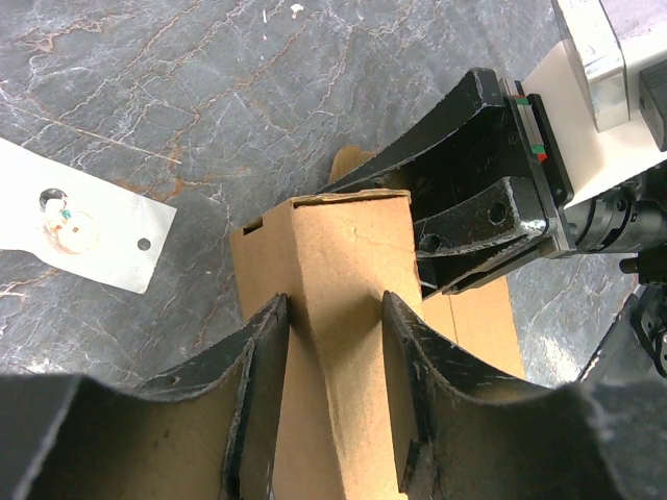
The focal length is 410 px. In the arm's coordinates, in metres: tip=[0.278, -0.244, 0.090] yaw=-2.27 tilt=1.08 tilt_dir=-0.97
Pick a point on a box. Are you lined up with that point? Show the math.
Box: pixel (331, 250)
Going straight down, the gripper lands at: (333, 304)
Error right in the picture: about -0.005 m
Error up in the picture: about 0.018 m
Picture right, in the arm's axes = (cos(yaw), sin(yaw)) = (cos(-2.27), sin(-2.27)) = (-0.644, -0.765)
Picture up, in the arm's axes = (-sin(yaw), cos(yaw)) = (0.765, -0.644)
Move = error right * picture right + error up * picture up = -0.005 * (-0.644, -0.765) + 0.018 * (0.765, -0.644) = (0.017, -0.008) m
Goal = tip + move = (0.278, -0.244) + (0.017, -0.008) = (0.295, -0.252) m
Length of the move = sqrt(0.017^2 + (-0.008)^2) = 0.019 m
Lined up (within 0.02 m)? 0.019 < 0.02, so yes
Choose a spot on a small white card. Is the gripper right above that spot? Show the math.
Small white card: pixel (102, 233)
Going straight down, the gripper lands at: (333, 304)
Error right in the picture: about -0.080 m
Error up in the picture: about 0.033 m
Picture right, in the arm's axes = (cos(yaw), sin(yaw)) = (cos(-2.27), sin(-2.27)) = (-0.644, -0.765)
Picture up, in the arm's axes = (-sin(yaw), cos(yaw)) = (0.765, -0.644)
Move = error right * picture right + error up * picture up = -0.080 * (-0.644, -0.765) + 0.033 * (0.765, -0.644) = (0.077, 0.040) m
Goal = tip + move = (0.278, -0.244) + (0.077, 0.040) = (0.355, -0.204) m
Length of the move = sqrt(0.077^2 + 0.040^2) = 0.087 m
Lined up (within 0.02 m)? 0.087 >= 0.02, so no
